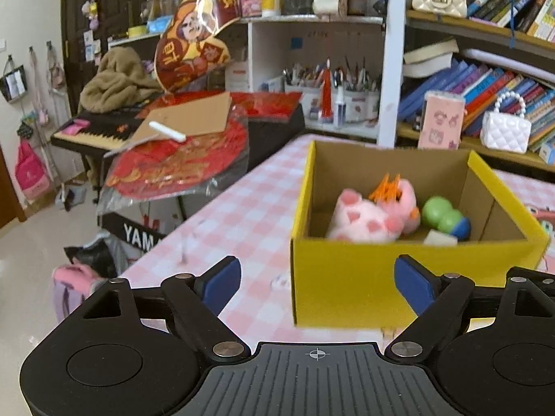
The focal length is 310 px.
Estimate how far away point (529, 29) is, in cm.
52.5
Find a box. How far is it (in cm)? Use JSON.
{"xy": [343, 283], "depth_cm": 24.4}
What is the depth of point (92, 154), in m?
0.702
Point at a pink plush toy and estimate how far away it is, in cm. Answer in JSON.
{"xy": [358, 221], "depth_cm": 33.3}
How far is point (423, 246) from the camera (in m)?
0.220
